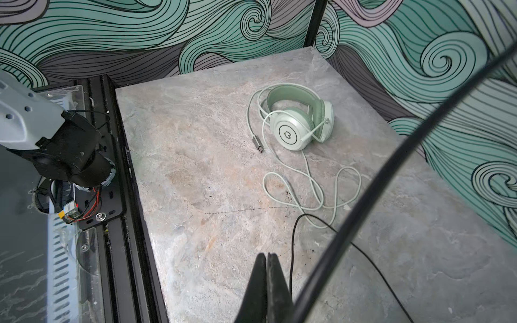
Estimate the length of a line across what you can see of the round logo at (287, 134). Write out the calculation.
Physical size ≈ 5.1 cm
Edge pixels: (281, 126), (294, 143)
Size in pixels = sqrt((294 - 281)^2 + (143 - 126)^2) = 21 px
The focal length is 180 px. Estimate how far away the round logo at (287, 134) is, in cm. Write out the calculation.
Depth = focal length * physical size / size in pixels = 180 * 5.1 / 21 = 43.7 cm
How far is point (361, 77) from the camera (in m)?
0.644
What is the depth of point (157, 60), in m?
0.569
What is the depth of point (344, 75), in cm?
69.8
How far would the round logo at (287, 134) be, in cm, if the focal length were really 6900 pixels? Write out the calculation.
Depth = focal length * physical size / size in pixels = 6900 * 5.1 / 21 = 1675.7 cm
